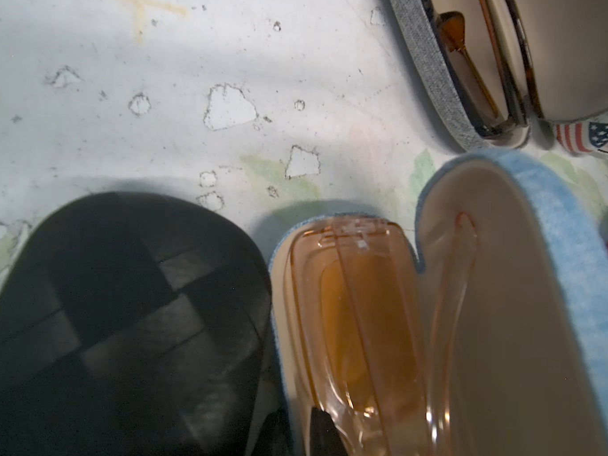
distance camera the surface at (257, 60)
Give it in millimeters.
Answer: That's 128 millimeters.
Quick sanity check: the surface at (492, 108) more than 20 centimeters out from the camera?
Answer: Nope.
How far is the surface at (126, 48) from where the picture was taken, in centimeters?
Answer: Approximately 10.9 centimeters.
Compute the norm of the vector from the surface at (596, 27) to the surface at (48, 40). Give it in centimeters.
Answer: I'd say 20.9 centimeters.
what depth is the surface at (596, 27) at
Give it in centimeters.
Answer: Around 13.1 centimeters.
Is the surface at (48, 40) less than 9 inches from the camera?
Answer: Yep.
